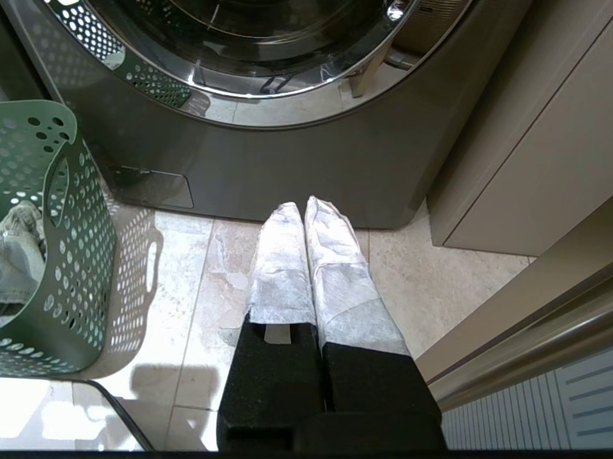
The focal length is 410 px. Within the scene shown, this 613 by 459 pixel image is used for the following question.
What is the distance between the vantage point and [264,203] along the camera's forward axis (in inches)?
31.98

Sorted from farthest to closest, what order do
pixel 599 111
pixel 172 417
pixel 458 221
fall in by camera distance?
pixel 458 221, pixel 172 417, pixel 599 111

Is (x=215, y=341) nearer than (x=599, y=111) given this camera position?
No

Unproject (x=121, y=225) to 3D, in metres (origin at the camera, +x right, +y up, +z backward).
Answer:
(-0.397, 0.008, -0.856)

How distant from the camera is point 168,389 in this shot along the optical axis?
0.698 m

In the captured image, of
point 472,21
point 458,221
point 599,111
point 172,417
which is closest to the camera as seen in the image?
point 472,21

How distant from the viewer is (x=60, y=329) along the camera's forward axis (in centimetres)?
54.9

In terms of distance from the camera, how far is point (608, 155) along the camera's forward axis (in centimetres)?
63.8

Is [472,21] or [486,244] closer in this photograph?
[472,21]

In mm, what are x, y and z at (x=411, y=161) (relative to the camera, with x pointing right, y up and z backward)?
(172, 113, -705)

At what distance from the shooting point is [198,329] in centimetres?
75.8

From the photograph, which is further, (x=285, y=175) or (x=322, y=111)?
(x=285, y=175)

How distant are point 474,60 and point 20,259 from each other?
76.4cm

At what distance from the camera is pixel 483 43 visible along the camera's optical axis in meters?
0.528

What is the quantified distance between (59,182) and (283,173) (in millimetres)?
354

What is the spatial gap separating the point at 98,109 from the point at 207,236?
0.329m

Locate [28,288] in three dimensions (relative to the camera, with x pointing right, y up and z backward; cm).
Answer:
(-45.7, -9.7, -64.1)

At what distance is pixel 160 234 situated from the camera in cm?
85.3

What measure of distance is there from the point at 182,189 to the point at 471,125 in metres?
0.527

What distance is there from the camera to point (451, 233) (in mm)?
840

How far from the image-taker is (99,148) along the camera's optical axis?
28.55 inches

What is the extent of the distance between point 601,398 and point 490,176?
1.553 ft

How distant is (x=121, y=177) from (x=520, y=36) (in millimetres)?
696
